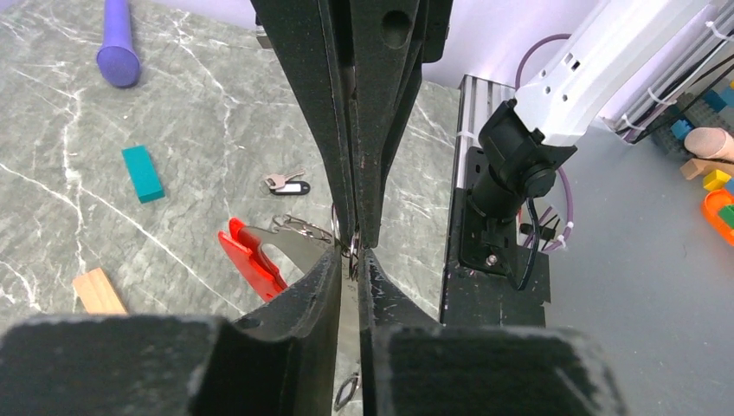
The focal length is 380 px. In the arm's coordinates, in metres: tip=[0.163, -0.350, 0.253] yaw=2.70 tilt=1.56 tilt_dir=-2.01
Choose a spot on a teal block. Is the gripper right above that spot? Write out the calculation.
Teal block: pixel (149, 188)
Going straight down, the gripper lands at: (350, 254)
Error right in the picture ≈ -0.202 m
Error up in the picture ≈ 0.192 m
Picture right, in the arm's axes = (cos(yaw), sin(yaw)) = (cos(2.70), sin(2.70)) = (-0.904, 0.427)
Picture up, in the arm's axes = (-sin(yaw), cos(yaw)) = (-0.427, -0.904)
Move = error right × picture right + error up × picture up = -0.202 × (-0.904, 0.427) + 0.192 × (-0.427, -0.904) = (0.101, -0.260) m
Target = tip + move = (0.163, -0.350) + (0.101, -0.260) = (0.264, -0.610) m
Distance to move = √(0.101² + (-0.260)²) = 0.279 m
Lined up (within 0.02 m)? 0.279 ≥ 0.02, so no
